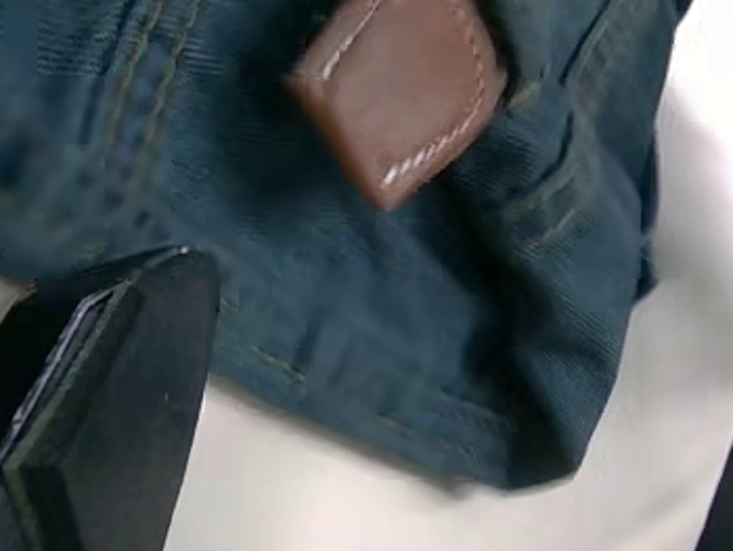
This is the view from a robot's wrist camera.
Prompt: What distance is there between the surface at [597, 246] and the surface at [551, 179]?
Response: approx. 2.9 cm

Prompt: I want to know how far the surface at [597, 246] is from the camera.
Response: approx. 18.7 cm

Prompt: does the surface at [635, 252] sit closer to the lens than the surface at [543, 285] does
Reply YES or NO.
Response: NO

Prompt: I'm wondering how far the surface at [135, 294] is from the surface at [543, 285].
Response: approx. 10.9 cm

Prompt: Could you estimate how far the surface at [551, 179] is from the camera?
Response: approx. 16.6 cm

Prompt: the depth at the surface at [522, 405]?
Response: approx. 18.6 cm

